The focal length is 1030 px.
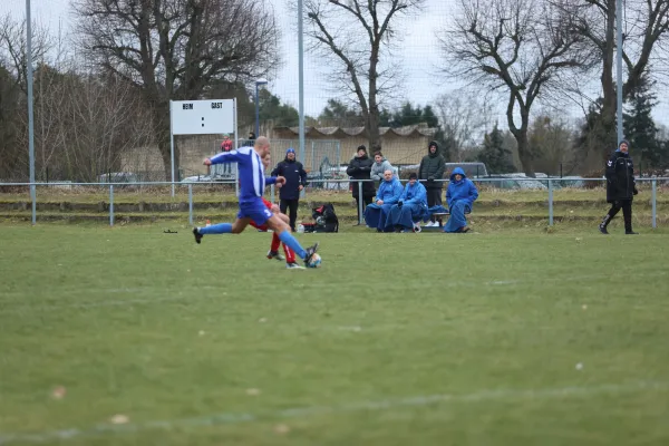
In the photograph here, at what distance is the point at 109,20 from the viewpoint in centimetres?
4656

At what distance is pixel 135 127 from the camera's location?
44656 mm

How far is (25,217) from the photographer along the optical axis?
32.6 metres

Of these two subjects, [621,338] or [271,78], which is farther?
[271,78]

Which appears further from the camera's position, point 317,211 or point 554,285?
point 317,211

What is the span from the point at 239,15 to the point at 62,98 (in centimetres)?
894

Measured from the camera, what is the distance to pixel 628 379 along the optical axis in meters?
5.91

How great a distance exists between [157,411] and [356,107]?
42287 mm

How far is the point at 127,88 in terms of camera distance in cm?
4588

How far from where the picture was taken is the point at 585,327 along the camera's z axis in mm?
7789

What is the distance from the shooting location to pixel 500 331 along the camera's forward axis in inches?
299

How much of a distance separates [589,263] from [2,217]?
2360 centimetres

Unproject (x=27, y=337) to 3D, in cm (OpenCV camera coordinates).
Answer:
(-229, 85, 771)

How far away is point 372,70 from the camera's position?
43406mm

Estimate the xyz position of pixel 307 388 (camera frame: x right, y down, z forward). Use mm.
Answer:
(-150, 909, 5680)

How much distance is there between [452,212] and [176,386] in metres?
18.6

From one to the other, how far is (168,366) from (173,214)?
81.2 feet

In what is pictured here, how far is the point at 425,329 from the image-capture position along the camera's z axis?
7.72m

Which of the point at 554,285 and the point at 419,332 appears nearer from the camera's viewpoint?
the point at 419,332

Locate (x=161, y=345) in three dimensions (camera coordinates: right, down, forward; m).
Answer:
(-1.20, 0.85, 7.16)

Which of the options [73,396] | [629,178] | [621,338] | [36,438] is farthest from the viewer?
[629,178]

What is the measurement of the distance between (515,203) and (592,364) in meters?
22.8

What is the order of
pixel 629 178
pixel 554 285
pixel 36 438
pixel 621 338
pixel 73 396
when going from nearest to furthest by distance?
1. pixel 36 438
2. pixel 73 396
3. pixel 621 338
4. pixel 554 285
5. pixel 629 178
